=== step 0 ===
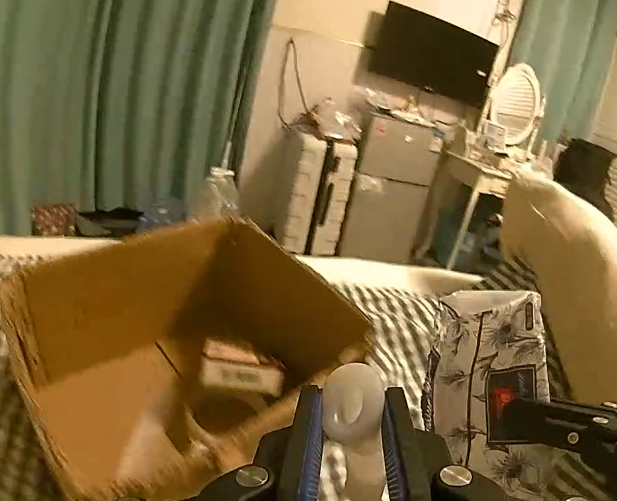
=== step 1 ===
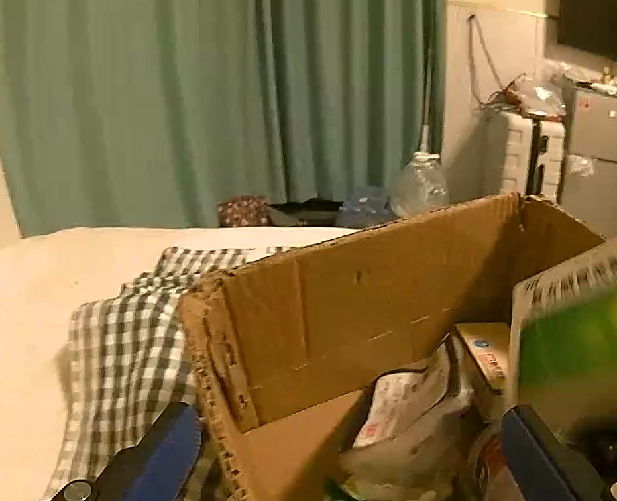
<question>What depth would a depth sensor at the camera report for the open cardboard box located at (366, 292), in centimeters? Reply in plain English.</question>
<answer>Its depth is about 26.6 centimeters.</answer>
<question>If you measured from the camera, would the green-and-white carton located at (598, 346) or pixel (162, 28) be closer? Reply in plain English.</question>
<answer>It looks like the green-and-white carton located at (598, 346) is nearer.</answer>
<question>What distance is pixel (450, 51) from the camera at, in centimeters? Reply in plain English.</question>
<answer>173.5 centimeters or so.</answer>
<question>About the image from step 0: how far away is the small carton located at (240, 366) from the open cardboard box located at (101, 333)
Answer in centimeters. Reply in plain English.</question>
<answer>Around 15.6 centimeters.</answer>
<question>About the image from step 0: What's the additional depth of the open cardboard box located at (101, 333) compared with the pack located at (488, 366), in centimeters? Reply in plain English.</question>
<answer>Approximately 20.9 centimeters.</answer>
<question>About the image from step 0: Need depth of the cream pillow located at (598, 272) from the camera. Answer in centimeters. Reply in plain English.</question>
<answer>Roughly 39.3 centimeters from the viewpoint.</answer>
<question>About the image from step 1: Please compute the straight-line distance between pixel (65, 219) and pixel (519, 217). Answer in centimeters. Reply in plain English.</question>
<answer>It comes to 90.5 centimeters.</answer>
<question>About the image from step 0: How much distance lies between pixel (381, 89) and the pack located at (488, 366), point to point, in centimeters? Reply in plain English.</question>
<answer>Around 216.7 centimeters.</answer>
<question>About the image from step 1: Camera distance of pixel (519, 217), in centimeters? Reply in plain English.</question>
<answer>About 30.0 centimeters.</answer>
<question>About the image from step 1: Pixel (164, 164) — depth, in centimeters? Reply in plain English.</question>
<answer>Pixel (164, 164) sits about 121.0 centimeters away.</answer>
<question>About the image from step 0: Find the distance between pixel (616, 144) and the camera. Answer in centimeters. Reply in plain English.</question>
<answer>Around 205.3 centimeters.</answer>
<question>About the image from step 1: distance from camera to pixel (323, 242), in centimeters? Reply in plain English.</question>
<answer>Estimated at 24.0 centimeters.</answer>
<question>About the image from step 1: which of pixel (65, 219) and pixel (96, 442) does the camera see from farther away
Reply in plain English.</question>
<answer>Pixel (65, 219), I'd say.</answer>
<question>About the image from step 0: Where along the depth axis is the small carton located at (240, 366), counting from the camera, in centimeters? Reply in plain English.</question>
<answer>Roughly 35.9 centimeters.</answer>
